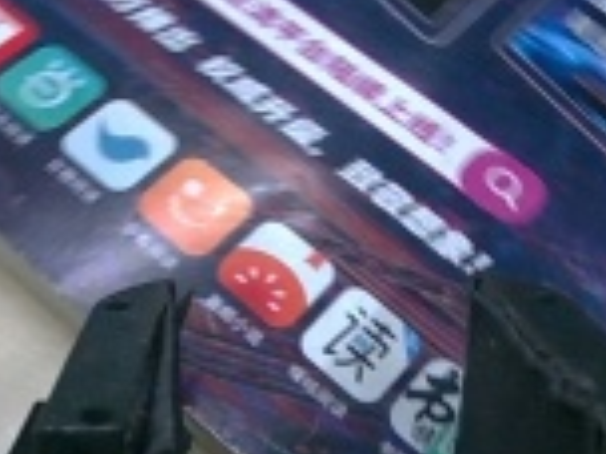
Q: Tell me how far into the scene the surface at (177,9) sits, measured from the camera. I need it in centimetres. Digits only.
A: 13.7
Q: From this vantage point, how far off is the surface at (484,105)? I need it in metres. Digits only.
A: 0.132
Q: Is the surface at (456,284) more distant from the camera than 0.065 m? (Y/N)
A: Y.
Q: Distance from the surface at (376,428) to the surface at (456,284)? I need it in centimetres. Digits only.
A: 2.2
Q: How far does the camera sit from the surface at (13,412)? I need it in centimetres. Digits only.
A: 11.3
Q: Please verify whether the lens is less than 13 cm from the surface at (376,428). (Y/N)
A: Y.
